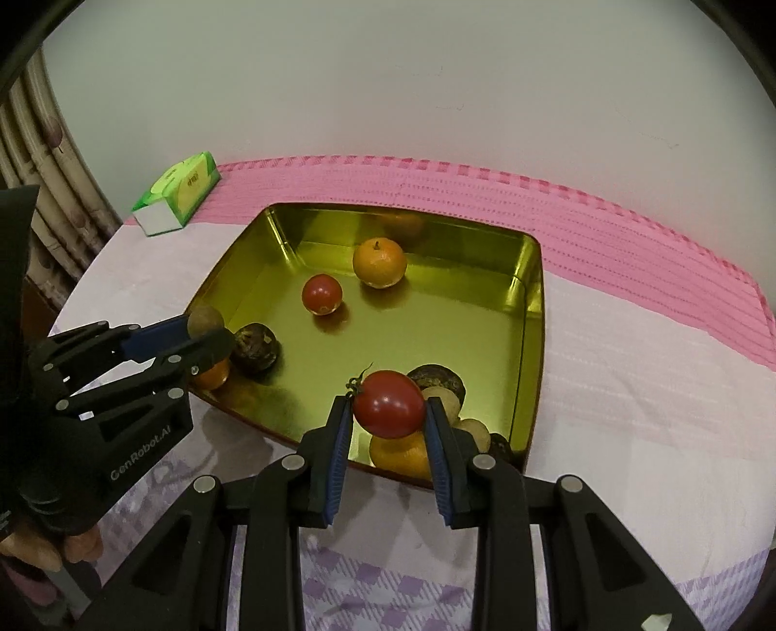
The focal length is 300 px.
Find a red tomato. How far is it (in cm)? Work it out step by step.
Pixel: (321, 292)
Edges: (307, 309), (336, 280)
Size in the image = √((336 − 307)² + (309 − 280)²) = 41 px
Real size ≈ 3.0 cm
Depth = focal length × real size ÷ size in the image = 300 × 3.0 ÷ 41 = 22.0 cm
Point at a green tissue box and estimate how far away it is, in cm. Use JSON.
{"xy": [168, 205], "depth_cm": 30.9}
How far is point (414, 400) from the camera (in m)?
0.11
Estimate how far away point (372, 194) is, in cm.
31.4
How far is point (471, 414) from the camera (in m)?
0.18
